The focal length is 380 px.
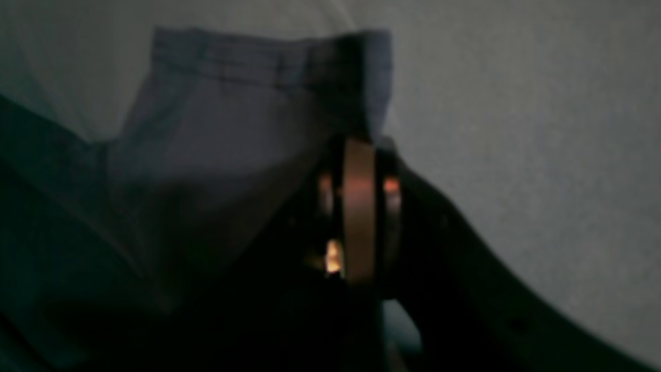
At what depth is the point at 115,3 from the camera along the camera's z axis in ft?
0.705

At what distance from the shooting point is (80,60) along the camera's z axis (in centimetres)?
22.6

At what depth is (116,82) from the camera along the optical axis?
21.5cm

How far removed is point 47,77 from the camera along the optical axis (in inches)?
9.34

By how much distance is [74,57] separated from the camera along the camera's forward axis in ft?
0.748

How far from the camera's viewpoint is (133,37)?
8.26 inches

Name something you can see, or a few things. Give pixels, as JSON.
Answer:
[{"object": "stitched sleeve hem", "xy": [258, 67]}]

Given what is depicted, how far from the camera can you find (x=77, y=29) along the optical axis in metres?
0.227

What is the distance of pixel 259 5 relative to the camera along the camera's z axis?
0.578ft
